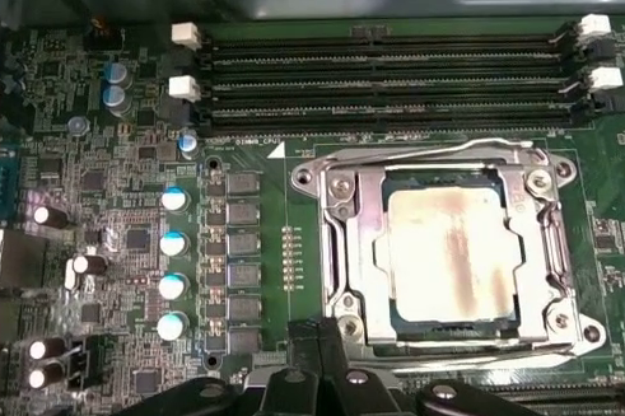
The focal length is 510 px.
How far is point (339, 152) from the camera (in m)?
0.181
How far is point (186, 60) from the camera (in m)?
0.173
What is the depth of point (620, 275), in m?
0.172
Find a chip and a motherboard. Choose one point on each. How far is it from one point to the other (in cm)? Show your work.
Chip: at (242, 274), depth ≈ 16.4 cm
Motherboard: at (203, 178), depth ≈ 18.0 cm
Offset in the image plane ≈ 3.4 cm
Depth offset = 18.0 − 16.4 = 1.6 cm
Straight-line distance = √(offset in the image plane² + depth offset²) = √(3.4² + 1.6²) = 3.8 cm
